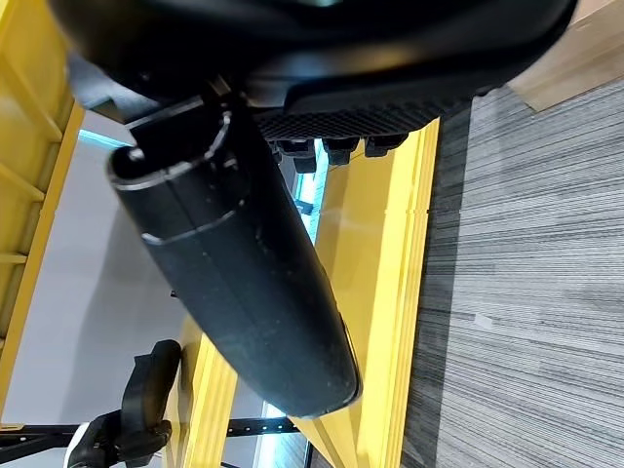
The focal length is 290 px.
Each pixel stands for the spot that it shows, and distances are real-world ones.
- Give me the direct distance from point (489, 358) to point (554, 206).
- 360 millimetres or so.
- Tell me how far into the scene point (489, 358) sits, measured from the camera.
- I'd say 664 millimetres.
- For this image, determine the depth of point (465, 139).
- It's 875 millimetres away.
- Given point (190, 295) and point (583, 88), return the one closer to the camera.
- Point (190, 295) is in front.
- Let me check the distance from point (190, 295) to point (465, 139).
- 997 millimetres or so.
